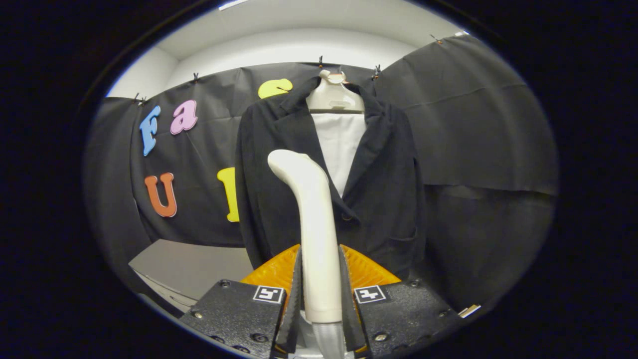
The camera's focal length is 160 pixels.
**Question:** Find the distance between the black jacket at column 389, row 194 and the camera. Tell me briefly.
**Answer:** Roughly 32 centimetres.

**Question:** Please compute the straight-line distance between the cream garment steamer at column 314, row 219 and the surface at column 362, row 103. Answer in a sentence.
**Answer:** My estimate is 34 centimetres.

**Question:** Checking: how far is the surface at column 354, row 230 from my camera right now? Tell me briefly.
**Answer:** Looks like 30 centimetres.

